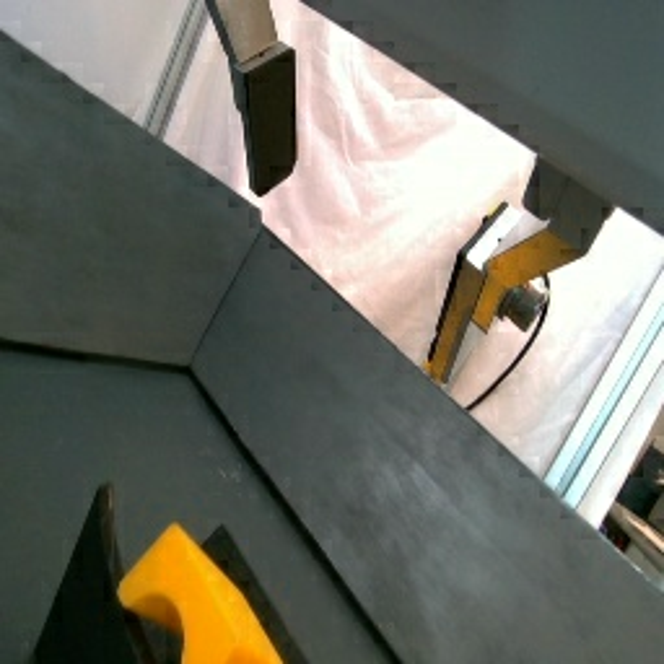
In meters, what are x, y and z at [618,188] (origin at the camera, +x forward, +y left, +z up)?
(0.066, -0.048, 0.018)

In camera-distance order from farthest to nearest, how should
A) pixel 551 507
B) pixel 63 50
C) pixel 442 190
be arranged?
pixel 63 50 → pixel 442 190 → pixel 551 507

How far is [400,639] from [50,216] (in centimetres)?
41.4

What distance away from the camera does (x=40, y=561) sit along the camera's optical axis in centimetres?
22.4

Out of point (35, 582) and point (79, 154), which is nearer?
point (35, 582)

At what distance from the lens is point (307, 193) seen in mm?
713

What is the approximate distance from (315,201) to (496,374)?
0.36 meters

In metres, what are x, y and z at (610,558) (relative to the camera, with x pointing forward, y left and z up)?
(0.368, -0.262, -0.154)

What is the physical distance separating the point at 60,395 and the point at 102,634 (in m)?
0.21

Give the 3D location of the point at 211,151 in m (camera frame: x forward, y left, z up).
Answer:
(0.818, 0.228, 0.277)

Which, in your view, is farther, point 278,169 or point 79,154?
point 79,154

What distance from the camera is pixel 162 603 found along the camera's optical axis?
0.16 metres

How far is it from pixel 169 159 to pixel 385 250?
0.31 metres

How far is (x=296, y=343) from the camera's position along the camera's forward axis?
19.79 inches

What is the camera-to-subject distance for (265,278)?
1.857 feet

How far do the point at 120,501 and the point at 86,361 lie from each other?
0.15 meters

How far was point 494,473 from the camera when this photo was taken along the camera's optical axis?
0.41m

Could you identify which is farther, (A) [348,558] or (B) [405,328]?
(B) [405,328]

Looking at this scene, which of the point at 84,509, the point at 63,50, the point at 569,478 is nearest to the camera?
the point at 84,509

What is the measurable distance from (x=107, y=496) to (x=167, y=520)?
123 millimetres

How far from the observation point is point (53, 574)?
0.731 feet

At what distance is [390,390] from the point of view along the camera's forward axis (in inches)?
18.37

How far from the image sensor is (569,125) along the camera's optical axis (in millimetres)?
67
